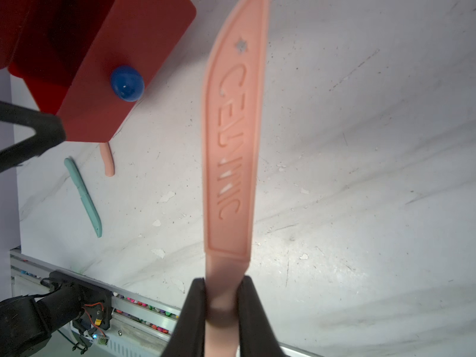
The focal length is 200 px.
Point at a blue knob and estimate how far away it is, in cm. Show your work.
Location: (127, 81)
Edges: (116, 94), (138, 73)
Apparent size = sqrt((138 - 116)**2 + (94 - 73)**2) = 30 px
True size ~ 2.9 cm
Depth = focal length * true size / apparent size = 200 * 2.9 / 30 = 19.3 cm
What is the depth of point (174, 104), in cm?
31.0
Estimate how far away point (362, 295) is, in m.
0.218
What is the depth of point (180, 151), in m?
0.309
